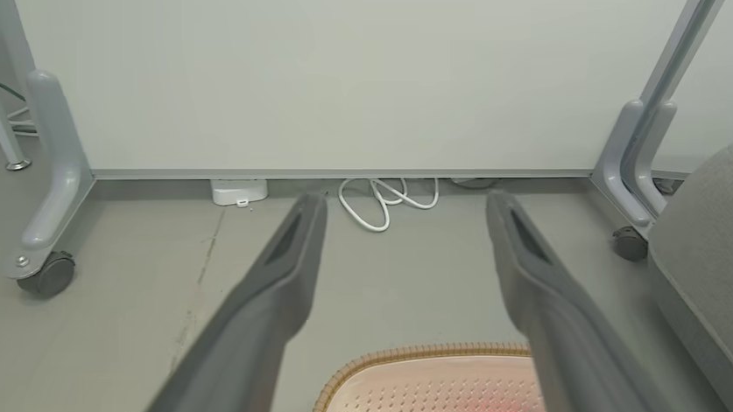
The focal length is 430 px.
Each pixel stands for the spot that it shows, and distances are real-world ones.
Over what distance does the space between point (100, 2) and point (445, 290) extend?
0.618m

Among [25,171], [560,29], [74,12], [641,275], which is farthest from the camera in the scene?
[25,171]

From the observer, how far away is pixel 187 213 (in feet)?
2.520

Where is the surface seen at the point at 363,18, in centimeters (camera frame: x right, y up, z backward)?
(-0.4, 26.6, -59.2)

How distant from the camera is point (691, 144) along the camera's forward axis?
0.814 meters

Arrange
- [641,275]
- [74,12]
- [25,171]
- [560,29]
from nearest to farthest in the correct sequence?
1. [74,12]
2. [560,29]
3. [641,275]
4. [25,171]

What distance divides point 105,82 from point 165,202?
0.233 m

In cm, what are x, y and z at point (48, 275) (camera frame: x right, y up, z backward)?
(-41.8, -9.0, -61.1)

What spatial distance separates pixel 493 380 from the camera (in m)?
0.449

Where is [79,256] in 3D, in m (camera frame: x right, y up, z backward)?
(-0.425, -0.074, -0.686)

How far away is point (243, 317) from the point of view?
0.075 meters

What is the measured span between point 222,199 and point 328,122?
0.797 feet

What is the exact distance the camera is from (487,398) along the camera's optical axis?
46.8 cm

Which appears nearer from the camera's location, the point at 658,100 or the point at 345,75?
the point at 345,75

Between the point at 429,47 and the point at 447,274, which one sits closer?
the point at 429,47

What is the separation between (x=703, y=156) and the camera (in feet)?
2.741

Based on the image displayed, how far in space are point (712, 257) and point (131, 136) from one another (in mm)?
830

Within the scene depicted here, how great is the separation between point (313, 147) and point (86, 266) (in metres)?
0.374

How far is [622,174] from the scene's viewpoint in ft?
2.791

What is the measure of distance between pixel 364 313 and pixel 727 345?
0.463 meters

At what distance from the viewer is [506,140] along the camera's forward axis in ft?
2.487

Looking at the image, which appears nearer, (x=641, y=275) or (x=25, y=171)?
(x=641, y=275)

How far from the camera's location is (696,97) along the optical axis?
2.414 ft
